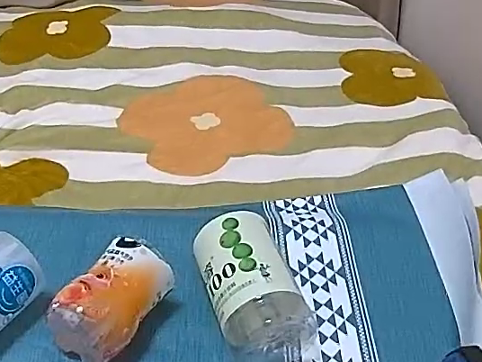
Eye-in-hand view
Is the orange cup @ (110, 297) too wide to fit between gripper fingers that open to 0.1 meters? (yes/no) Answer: No
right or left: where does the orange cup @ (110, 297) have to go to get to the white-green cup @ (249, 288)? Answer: Right
